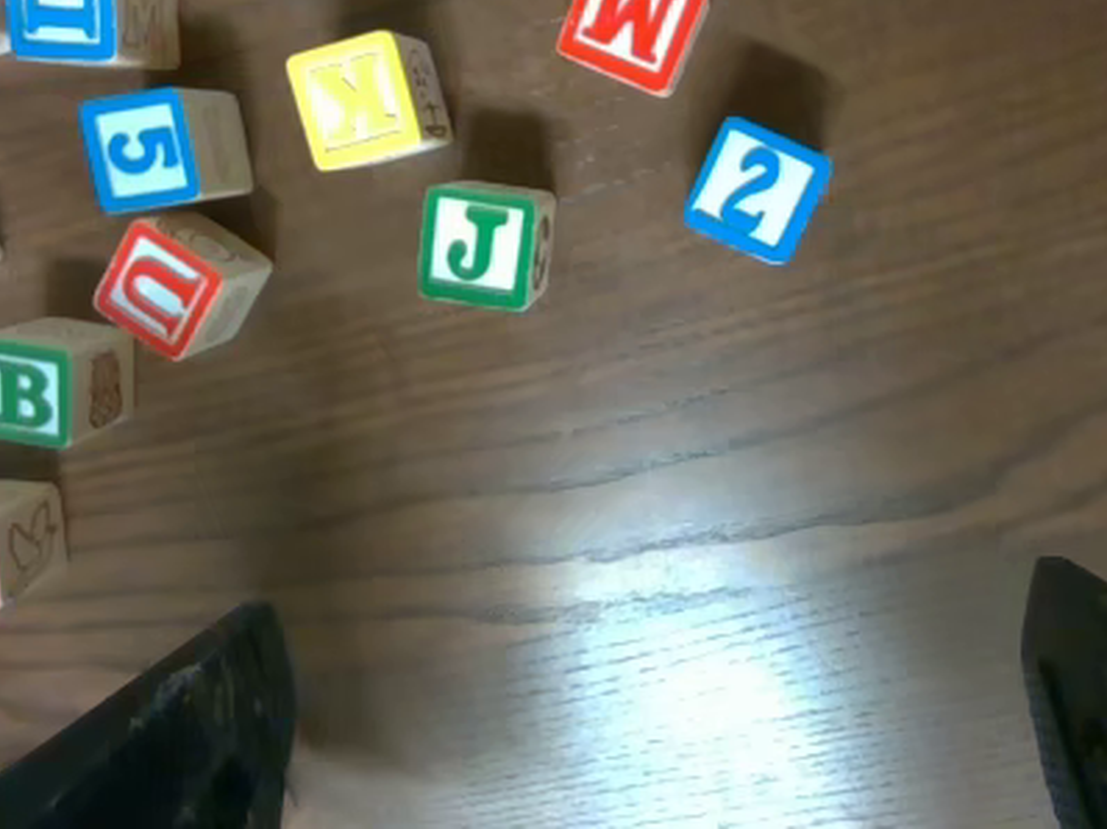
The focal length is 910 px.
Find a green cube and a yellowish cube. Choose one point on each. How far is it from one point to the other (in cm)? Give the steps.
Green cube: pixel (488, 221), depth ≈ 23.7 cm
Yellowish cube: pixel (365, 79), depth ≈ 23.2 cm
Offset across the image ≈ 4.8 cm
Depth offset = 23.7 - 23.2 = 0.5 cm
Total distance = √(offset across the image² + depth offset²) = √(4.8² + 0.5²) = 4.8 cm
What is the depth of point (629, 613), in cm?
28.8
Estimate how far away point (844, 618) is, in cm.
28.2
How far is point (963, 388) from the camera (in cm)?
26.3
